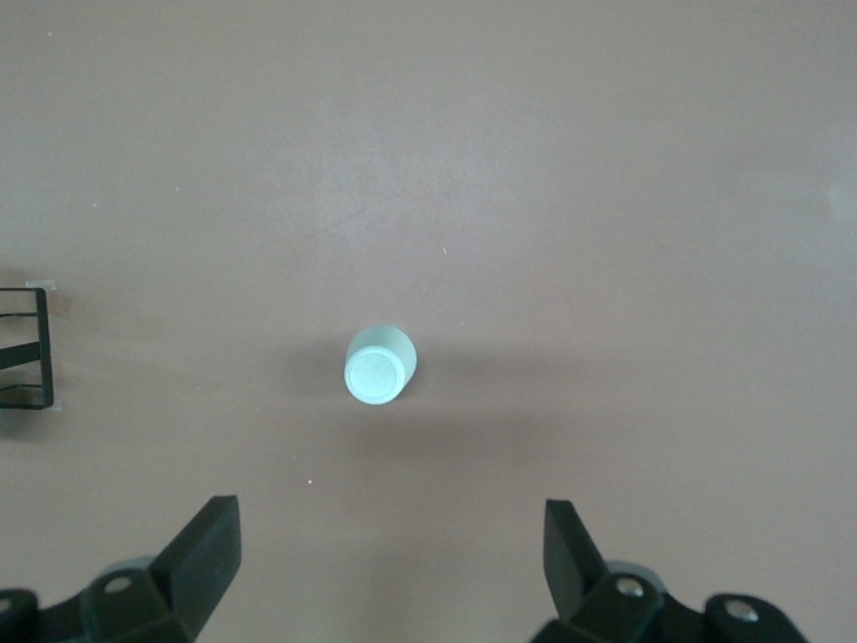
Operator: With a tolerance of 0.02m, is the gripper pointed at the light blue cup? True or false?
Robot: False
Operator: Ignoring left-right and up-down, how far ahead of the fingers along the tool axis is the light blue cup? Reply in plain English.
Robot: The approach depth from the fingertips to the light blue cup is about 0.317m.
